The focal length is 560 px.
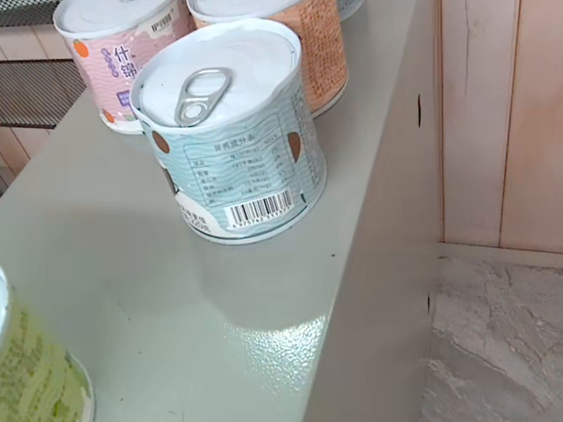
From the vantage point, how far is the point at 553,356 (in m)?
0.553

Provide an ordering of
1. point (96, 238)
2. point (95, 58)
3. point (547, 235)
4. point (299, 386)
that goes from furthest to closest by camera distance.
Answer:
point (547, 235) → point (95, 58) → point (96, 238) → point (299, 386)

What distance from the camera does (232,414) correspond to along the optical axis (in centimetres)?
20.0

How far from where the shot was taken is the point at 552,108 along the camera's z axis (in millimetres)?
547

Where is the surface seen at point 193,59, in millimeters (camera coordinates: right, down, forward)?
(-39, -62, 248)

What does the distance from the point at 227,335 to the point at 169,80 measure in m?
0.104

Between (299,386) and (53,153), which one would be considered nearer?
(299,386)

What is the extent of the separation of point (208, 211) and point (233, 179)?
0.022 m

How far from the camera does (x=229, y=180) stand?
0.232 metres

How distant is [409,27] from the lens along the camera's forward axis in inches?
13.48

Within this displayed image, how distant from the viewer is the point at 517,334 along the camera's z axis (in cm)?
57.5

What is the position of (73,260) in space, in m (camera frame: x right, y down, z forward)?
(-0.103, 0.023, 0.273)

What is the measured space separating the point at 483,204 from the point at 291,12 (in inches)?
17.75

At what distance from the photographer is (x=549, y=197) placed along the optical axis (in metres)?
0.614

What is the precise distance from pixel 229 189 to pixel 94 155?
13.0cm

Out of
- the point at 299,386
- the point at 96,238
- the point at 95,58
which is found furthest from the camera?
the point at 95,58

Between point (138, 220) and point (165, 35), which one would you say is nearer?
point (138, 220)

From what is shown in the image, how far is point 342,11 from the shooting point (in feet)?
1.172

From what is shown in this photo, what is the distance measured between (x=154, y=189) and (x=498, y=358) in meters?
0.419

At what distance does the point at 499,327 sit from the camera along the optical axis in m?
0.586

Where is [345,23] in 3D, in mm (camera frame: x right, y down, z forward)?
(39, -110, 361)

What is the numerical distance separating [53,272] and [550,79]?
0.467 metres

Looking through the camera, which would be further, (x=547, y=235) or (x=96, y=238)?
(x=547, y=235)
